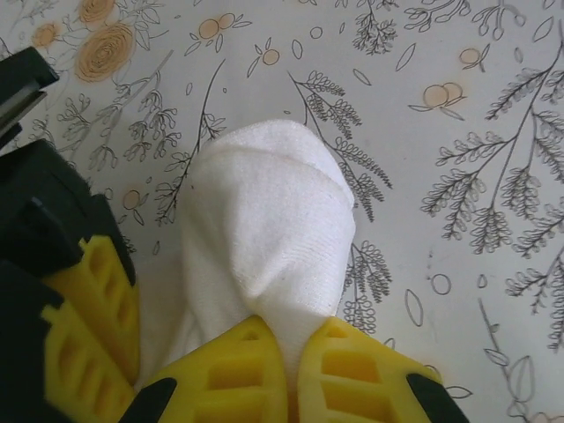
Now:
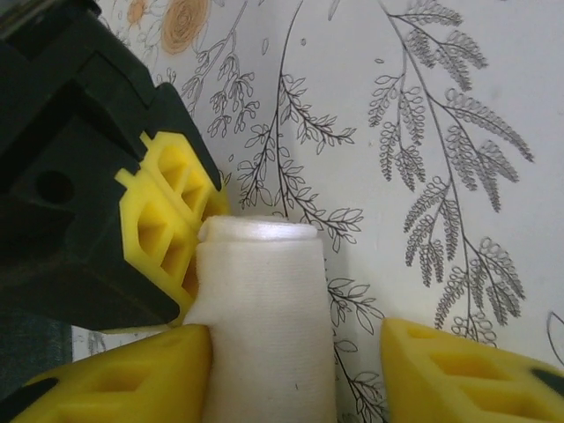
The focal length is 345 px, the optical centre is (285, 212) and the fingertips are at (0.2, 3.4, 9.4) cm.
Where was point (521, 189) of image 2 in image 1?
[385, 206]
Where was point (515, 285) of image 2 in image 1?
[385, 273]
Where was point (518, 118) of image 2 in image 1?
[381, 159]
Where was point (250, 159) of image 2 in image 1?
[169, 182]
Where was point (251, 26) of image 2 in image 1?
[176, 71]
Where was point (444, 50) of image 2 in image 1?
[333, 111]
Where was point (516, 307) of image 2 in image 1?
[386, 288]
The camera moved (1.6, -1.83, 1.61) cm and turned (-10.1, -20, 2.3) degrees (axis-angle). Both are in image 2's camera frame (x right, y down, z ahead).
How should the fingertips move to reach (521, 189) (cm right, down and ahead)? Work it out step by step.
Match in image 1: (385, 206)
Lens distortion: small
Without the rotation = (385, 206) rotated by (10.1, 20, -2.3) degrees = (540, 129)
Shift in y = 129 - 189 = -60 px
Pixels from centre = 129 - 212 = -83 px
Depth = (focal length * move down - pixels from centre * move ahead) / shift = (345 * (-1.83) - (-83) * 1.61) / (-60) = (-631.35 - (-133.63)) / (-60) = -497.72 / (-60) = 8.3 cm
Right of the camera = (x - centre x) * depth / focal length = (521 - 285) * 8.3 / 345 = 5.7 cm
Down from the camera = (y - centre y) * depth / focal length = (189 - 212) * 8.3 / 345 = -0.6 cm
Offset = (right, down, depth) - fingertips = (5.7, -0.6, 8.3) - (0.2, 3.4, 9.4) = (5.5, -4.0, -1.1) cm
Between the fingers? no
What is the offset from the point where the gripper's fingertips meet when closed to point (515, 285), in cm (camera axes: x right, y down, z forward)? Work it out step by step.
Match in image 1: (385, 273)
Lens distortion: small
Without the rotation = (385, 273) rotated by (10.1, 20, -2.3) degrees = (536, 209)
Shift in y = 209 - 285 = -76 px
Pixels from centre = 209 - 212 = -3 px
Depth = (focal length * move down - pixels from centre * move ahead) / shift = (345 * (-1.83) - (-3) * 1.61) / (-76) = (-631.35 - (-4.83)) / (-76) = -626.52 / (-76) = 8.2 cm
Right of the camera = (x - centre x) * depth / focal length = (515 - 285) * 8.2 / 345 = 5.5 cm
Down from the camera = (y - centre y) * depth / focal length = (285 - 212) * 8.2 / 345 = 1.7 cm
Offset = (right, down, depth) - fingertips = (5.5, 1.7, 8.2) - (0.2, 3.4, 9.4) = (5.3, -1.7, -1.2) cm
Between the fingers? no
